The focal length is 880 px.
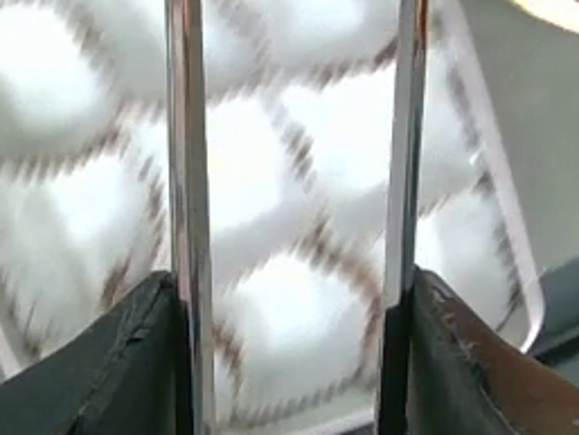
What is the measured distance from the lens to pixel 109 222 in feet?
1.059

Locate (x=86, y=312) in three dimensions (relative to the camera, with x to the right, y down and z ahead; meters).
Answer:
(-0.077, 0.036, 0.336)

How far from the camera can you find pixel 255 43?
30.8 cm

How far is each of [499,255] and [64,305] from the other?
166 millimetres

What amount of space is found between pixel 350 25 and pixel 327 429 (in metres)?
0.151

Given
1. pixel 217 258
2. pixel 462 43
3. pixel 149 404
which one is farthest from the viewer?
pixel 217 258

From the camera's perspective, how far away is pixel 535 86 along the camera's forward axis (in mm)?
343

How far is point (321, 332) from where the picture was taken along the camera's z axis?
0.339 metres

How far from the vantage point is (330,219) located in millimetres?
328

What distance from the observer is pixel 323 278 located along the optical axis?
33.1 centimetres

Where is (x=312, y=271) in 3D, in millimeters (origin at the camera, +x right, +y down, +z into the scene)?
(8, 20, 330)

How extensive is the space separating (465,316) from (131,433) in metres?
0.049

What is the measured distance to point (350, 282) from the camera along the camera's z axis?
0.332 metres

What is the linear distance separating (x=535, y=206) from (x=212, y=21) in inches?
5.91

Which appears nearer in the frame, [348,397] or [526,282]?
[526,282]

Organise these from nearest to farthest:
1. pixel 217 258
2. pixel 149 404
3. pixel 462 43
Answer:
pixel 149 404
pixel 462 43
pixel 217 258

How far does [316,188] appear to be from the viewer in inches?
12.76

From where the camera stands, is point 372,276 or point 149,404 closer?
point 149,404

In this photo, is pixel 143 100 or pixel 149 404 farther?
pixel 143 100

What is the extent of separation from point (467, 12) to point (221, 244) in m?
0.129

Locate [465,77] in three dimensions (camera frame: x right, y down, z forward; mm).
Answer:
(61, -48, 304)

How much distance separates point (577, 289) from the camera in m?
0.378

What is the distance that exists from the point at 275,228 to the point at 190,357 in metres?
0.185
